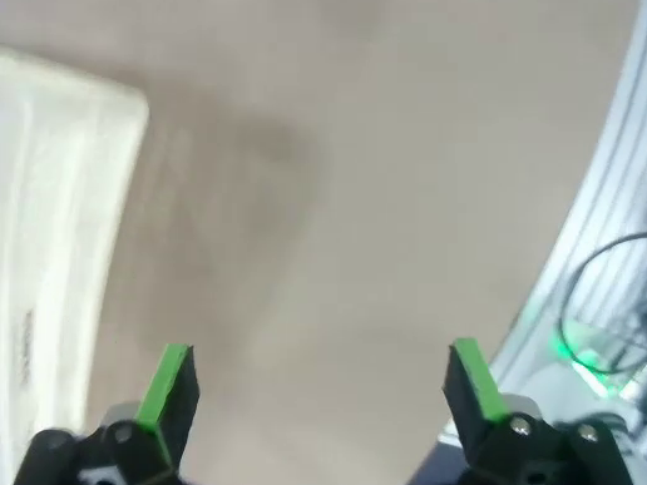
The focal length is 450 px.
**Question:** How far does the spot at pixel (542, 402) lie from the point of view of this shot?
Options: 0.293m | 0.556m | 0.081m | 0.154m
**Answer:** 0.556m

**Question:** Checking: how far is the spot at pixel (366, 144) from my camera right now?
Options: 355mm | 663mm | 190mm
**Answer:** 355mm

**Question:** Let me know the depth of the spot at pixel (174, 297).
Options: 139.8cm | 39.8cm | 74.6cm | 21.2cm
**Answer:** 39.8cm

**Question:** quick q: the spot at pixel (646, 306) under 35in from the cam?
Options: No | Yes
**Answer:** Yes

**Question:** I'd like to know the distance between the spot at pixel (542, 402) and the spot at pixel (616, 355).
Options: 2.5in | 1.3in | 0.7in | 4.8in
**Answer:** 4.8in

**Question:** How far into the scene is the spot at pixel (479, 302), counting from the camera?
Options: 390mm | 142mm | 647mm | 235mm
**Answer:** 390mm

